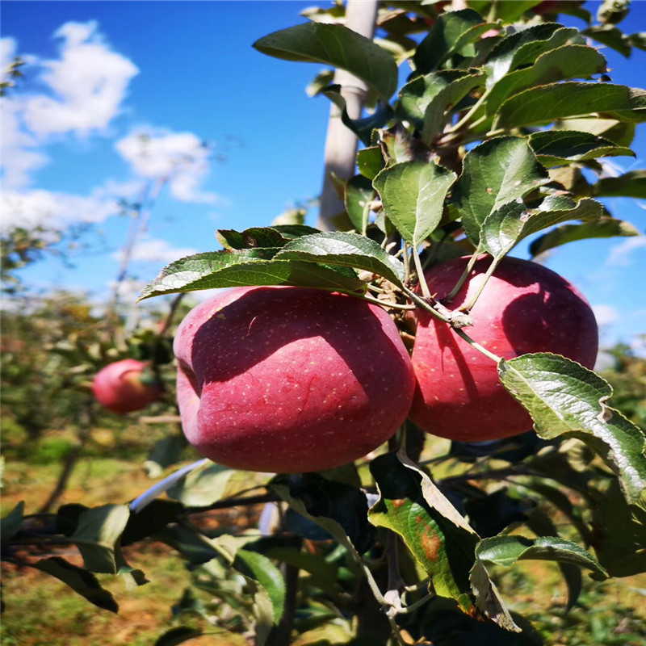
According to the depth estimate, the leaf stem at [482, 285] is 308 millimeters from the camera.
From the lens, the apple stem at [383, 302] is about 323 millimeters away.
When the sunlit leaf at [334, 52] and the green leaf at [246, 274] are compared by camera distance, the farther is the sunlit leaf.
